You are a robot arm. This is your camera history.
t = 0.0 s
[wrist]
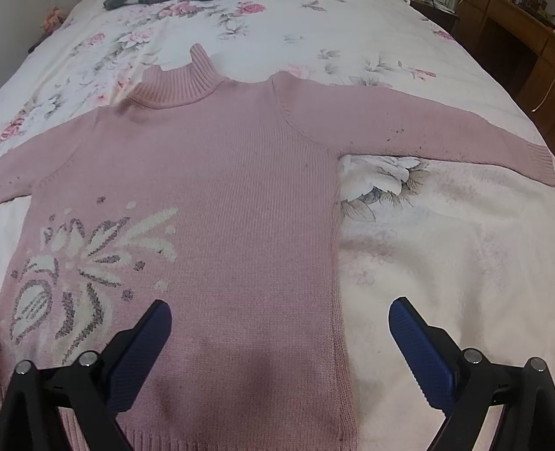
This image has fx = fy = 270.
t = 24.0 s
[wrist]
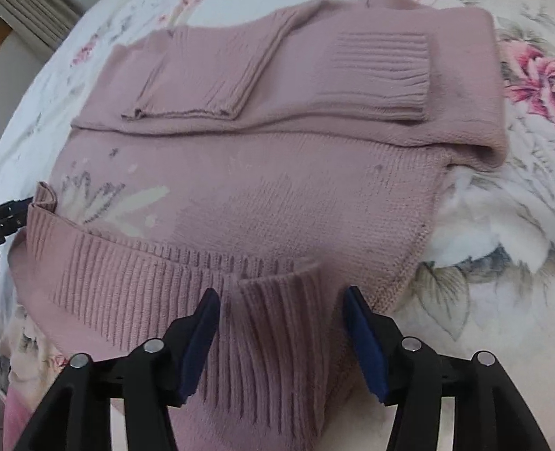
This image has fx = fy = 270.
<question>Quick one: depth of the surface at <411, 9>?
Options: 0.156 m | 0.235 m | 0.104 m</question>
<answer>0.156 m</answer>
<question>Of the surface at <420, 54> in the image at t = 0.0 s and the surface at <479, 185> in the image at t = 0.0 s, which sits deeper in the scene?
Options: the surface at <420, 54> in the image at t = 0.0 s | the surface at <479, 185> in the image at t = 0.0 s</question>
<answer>the surface at <420, 54> in the image at t = 0.0 s</answer>
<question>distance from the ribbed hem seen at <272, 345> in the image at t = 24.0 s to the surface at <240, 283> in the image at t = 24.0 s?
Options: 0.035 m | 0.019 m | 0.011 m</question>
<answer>0.035 m</answer>
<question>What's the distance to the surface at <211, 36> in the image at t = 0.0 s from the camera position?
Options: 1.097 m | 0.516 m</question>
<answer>0.516 m</answer>
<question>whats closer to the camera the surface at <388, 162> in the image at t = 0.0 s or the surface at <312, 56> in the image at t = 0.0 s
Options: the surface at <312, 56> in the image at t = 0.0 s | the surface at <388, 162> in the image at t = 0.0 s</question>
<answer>the surface at <388, 162> in the image at t = 0.0 s</answer>
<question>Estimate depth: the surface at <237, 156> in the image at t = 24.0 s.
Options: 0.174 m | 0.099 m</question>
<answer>0.174 m</answer>
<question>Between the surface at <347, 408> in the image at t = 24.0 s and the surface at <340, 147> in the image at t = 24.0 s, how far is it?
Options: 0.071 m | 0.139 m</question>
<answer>0.139 m</answer>
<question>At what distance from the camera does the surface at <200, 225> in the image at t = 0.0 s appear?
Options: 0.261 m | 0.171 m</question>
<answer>0.261 m</answer>
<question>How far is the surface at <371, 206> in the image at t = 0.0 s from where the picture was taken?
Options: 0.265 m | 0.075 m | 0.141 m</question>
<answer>0.265 m</answer>
